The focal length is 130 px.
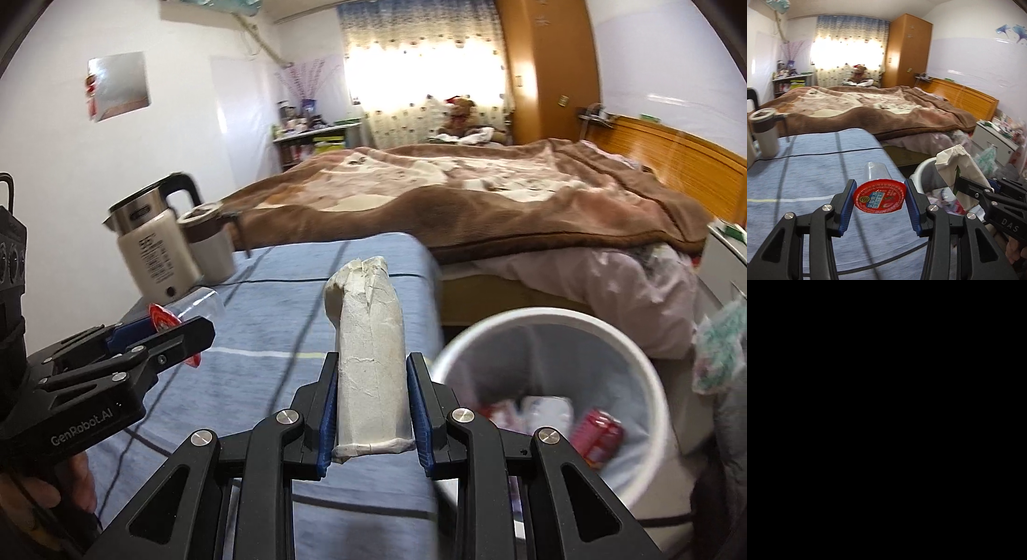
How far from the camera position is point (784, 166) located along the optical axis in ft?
0.876

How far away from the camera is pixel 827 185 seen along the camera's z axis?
255 mm

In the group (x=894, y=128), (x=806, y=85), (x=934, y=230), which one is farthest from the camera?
(x=806, y=85)

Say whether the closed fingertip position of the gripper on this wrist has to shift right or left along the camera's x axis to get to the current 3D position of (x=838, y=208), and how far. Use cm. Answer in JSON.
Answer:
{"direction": "left", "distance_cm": 2.2}

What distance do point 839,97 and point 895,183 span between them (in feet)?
4.277

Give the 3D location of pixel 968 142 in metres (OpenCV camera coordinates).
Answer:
(0.623, 0.006, 0.869)

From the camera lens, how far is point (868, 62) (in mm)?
2372

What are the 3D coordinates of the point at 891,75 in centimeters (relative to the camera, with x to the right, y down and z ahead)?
(8.4, -116.3, 220.0)

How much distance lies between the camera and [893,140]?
0.681m

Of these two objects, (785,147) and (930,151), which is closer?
(785,147)

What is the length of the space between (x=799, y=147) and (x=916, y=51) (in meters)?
2.296

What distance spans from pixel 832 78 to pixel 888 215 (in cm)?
270.8

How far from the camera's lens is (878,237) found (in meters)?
0.178

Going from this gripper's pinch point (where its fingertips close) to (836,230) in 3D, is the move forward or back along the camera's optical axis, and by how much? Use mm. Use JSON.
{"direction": "back", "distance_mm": 71}

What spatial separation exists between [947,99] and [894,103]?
831mm

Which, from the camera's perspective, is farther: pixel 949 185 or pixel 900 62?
pixel 900 62

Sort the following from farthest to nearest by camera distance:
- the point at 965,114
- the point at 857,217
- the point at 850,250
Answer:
1. the point at 965,114
2. the point at 857,217
3. the point at 850,250

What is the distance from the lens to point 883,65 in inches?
95.35

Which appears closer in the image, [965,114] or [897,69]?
[965,114]

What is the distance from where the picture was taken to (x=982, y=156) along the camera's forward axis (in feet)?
2.586

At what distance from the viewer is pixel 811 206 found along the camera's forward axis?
0.656 ft

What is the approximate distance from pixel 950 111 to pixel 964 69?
2.606ft

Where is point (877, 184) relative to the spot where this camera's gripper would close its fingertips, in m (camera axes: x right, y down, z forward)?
(0.001, -0.009, -0.031)

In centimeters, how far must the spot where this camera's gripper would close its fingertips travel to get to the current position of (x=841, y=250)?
14.3

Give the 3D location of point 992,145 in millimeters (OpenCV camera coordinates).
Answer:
(756, 23, 723)

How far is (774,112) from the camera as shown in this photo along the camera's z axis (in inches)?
10.22

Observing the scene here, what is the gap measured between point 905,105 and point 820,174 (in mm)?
1028
